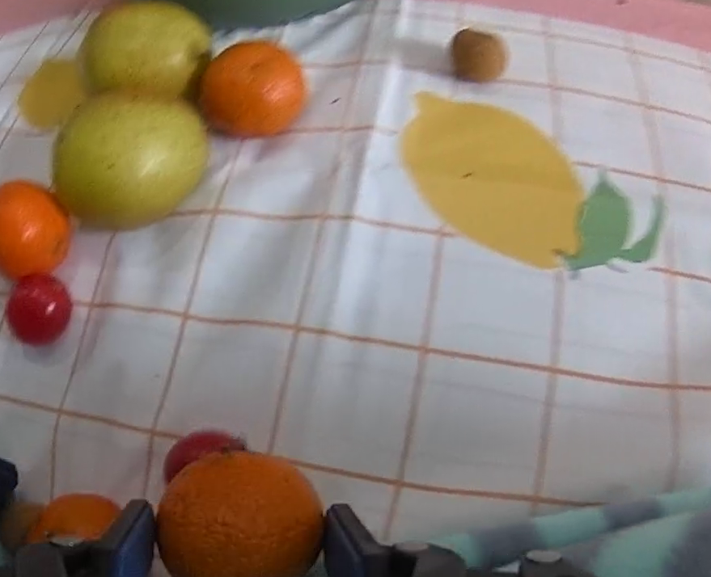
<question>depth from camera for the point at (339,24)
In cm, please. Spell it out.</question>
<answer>thirty-two centimetres</answer>
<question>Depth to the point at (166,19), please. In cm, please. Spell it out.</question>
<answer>twenty-five centimetres</answer>
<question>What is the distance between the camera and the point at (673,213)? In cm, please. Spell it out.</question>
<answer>twenty-four centimetres</answer>
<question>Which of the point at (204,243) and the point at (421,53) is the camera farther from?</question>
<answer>the point at (421,53)</answer>
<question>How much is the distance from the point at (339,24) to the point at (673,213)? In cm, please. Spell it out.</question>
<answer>twenty centimetres</answer>
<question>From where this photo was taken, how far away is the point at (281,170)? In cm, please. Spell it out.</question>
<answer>twenty-seven centimetres</answer>
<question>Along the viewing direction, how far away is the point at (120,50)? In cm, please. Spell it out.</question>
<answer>twenty-five centimetres</answer>
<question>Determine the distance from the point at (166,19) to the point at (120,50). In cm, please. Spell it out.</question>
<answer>three centimetres</answer>
